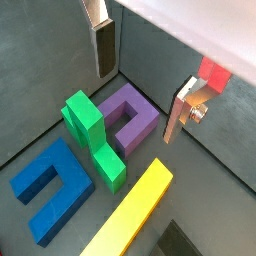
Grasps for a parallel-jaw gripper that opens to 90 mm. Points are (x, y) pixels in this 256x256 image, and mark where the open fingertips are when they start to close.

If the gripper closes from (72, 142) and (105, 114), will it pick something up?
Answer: Yes

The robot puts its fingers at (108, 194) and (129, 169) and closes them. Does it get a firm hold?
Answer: No

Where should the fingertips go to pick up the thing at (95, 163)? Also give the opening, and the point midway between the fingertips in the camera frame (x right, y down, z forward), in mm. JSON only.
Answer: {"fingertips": [[72, 141], [104, 114]], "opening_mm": 64, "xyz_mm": [-60, -2, 266]}

